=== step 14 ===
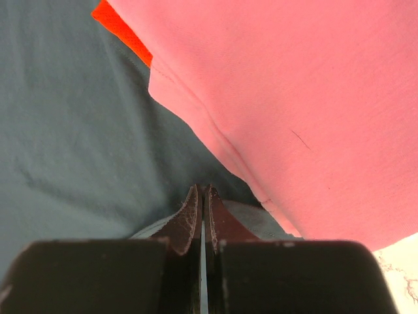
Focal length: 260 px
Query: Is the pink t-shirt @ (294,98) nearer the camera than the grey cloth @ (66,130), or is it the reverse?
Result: pink t-shirt
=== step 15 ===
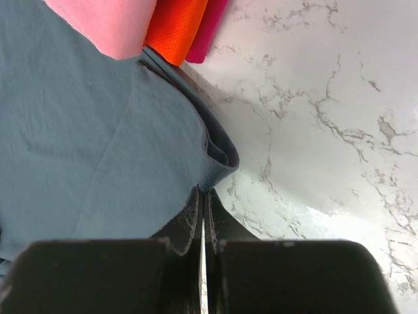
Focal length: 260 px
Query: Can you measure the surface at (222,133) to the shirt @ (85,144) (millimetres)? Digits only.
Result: 165
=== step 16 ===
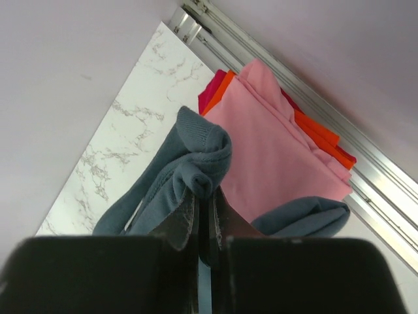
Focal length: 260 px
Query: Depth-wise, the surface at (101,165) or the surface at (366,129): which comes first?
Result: surface at (366,129)
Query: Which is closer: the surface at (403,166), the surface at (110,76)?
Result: surface at (403,166)
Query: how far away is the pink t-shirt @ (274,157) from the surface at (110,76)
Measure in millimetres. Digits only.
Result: 368
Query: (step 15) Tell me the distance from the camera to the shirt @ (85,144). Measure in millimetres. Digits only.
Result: 258
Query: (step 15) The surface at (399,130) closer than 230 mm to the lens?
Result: Yes.
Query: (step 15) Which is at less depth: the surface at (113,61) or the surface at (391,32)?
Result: surface at (391,32)
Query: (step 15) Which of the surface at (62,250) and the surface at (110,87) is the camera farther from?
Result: surface at (110,87)
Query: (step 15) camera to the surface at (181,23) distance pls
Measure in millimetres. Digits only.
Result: 119
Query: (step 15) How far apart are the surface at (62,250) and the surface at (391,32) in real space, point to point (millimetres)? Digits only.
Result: 144
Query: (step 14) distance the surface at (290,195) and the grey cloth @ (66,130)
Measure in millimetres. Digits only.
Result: 213
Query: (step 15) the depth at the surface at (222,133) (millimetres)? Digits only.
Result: 161
